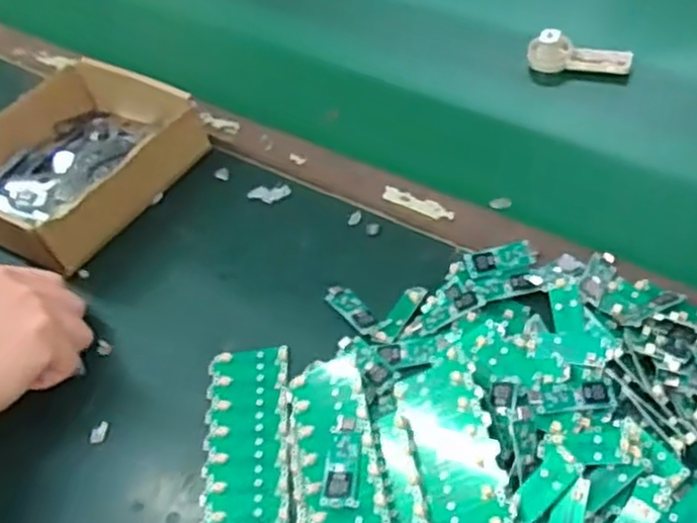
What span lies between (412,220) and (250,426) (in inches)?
7.76

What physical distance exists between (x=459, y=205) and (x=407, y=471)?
0.755ft

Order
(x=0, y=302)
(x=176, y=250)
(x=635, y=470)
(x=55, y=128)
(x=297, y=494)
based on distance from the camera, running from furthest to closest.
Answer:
(x=55, y=128) > (x=176, y=250) > (x=0, y=302) > (x=297, y=494) > (x=635, y=470)

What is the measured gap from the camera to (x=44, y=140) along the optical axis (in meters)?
0.682

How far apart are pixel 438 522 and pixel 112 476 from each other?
0.206 m

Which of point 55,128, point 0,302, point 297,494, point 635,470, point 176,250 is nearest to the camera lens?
point 635,470

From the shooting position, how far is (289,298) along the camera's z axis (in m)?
0.531

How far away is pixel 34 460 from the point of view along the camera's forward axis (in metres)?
0.493

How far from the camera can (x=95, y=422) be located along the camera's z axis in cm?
49.9

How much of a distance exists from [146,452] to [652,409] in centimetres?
30.9

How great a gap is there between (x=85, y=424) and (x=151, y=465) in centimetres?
6.0

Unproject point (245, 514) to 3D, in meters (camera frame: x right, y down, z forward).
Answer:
(-0.058, 0.147, 0.432)

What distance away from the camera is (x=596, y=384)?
41.7 cm

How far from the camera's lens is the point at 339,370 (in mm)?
471

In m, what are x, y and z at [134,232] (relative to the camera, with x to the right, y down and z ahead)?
(-0.163, -0.021, 0.615)

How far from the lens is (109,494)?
46.4 centimetres

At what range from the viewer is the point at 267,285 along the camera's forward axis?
0.546 metres

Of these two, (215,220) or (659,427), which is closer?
(659,427)

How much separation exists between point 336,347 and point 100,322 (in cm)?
17.4

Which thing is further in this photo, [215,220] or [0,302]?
[215,220]

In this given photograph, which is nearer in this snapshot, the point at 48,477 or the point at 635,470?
the point at 635,470

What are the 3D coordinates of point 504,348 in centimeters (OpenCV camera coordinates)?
(9.8, 5.5, 45.1)

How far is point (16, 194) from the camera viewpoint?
2.101ft
